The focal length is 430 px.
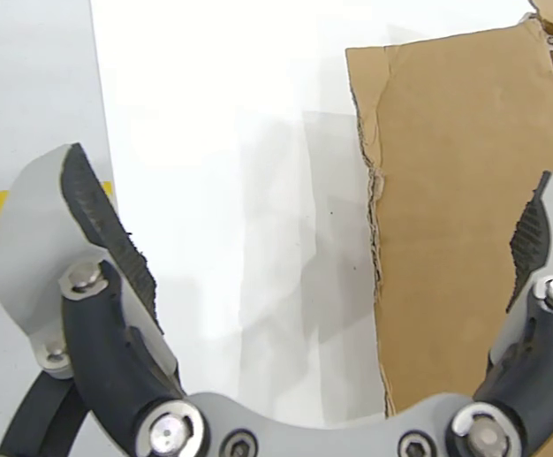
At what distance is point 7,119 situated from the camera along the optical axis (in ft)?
2.972

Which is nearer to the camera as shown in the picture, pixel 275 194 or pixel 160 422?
pixel 160 422

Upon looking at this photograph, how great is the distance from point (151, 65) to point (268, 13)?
0.122 metres

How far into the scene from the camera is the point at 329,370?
0.286 m

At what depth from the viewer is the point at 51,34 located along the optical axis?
0.982 metres

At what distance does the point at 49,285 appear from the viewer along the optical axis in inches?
3.54

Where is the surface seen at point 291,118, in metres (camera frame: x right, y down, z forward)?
(0.011, -0.086, 0.329)

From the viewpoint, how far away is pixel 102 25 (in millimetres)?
289

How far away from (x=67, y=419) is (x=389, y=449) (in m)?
0.062

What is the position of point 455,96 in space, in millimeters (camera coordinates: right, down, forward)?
(99, -72, 219)

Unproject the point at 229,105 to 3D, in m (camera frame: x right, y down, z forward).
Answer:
(-0.036, -0.091, 0.311)

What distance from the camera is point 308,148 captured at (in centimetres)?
32.8

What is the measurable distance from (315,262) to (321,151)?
8.9cm

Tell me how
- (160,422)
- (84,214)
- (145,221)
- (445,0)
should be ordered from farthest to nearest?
(445,0), (145,221), (84,214), (160,422)

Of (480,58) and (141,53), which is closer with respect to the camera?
(480,58)

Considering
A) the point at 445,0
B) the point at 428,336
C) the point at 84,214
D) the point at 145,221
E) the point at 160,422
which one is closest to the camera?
the point at 160,422

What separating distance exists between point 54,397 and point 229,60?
28.4 centimetres

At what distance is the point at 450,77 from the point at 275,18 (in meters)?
0.191

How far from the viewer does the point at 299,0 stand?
369mm

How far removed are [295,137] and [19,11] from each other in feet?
3.256

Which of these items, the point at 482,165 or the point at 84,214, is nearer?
the point at 84,214

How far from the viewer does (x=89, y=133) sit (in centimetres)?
95.9

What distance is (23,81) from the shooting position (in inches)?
36.84
